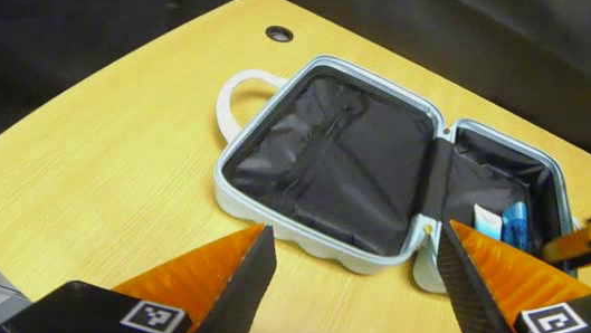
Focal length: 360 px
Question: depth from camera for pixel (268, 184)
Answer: 13.9 in

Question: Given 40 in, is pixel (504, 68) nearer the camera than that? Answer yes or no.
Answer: yes

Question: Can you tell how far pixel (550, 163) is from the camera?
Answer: 18.0 in

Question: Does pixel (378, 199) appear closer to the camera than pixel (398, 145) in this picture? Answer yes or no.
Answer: yes

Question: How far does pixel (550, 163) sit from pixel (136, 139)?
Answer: 23.1 in

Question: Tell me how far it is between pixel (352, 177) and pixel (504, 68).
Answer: 18.5 in

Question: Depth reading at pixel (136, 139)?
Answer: 15.4 in

